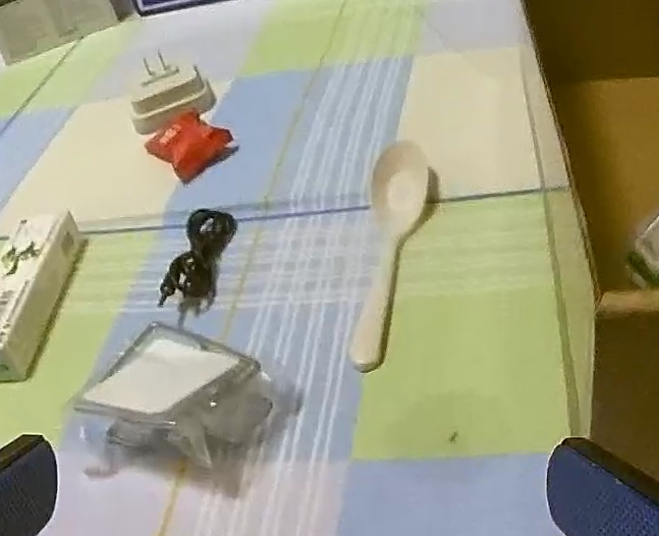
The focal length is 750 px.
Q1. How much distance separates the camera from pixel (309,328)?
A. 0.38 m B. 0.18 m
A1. A.

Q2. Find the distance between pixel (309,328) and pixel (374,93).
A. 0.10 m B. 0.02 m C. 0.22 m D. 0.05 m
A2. C.

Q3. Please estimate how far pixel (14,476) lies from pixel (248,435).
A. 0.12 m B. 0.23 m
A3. B.

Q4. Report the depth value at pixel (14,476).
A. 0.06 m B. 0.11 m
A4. B.

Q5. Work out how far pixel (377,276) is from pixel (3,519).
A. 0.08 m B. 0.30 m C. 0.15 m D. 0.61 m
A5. B.

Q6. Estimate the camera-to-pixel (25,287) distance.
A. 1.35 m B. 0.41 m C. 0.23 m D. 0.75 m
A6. B.

